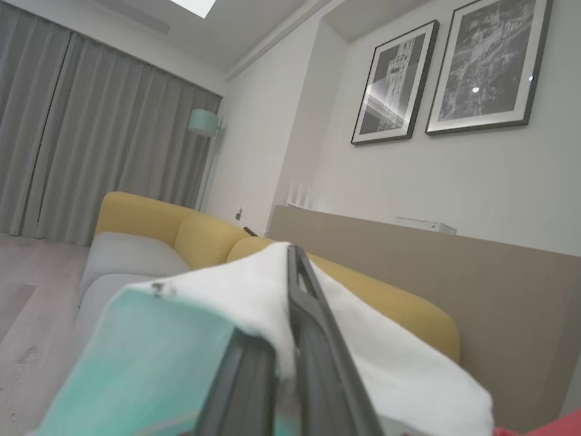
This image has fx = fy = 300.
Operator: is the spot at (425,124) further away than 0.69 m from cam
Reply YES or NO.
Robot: YES
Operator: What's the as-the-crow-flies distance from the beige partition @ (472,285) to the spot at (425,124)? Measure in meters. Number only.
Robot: 0.887
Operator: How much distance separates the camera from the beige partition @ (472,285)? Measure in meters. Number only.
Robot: 0.861
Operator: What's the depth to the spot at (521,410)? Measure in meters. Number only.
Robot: 0.688
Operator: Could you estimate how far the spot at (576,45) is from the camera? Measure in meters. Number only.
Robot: 1.004
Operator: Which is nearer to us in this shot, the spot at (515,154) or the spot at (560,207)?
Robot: spot at (560,207)
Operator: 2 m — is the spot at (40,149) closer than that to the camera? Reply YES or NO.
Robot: NO
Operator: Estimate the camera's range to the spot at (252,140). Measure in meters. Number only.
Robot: 2.493
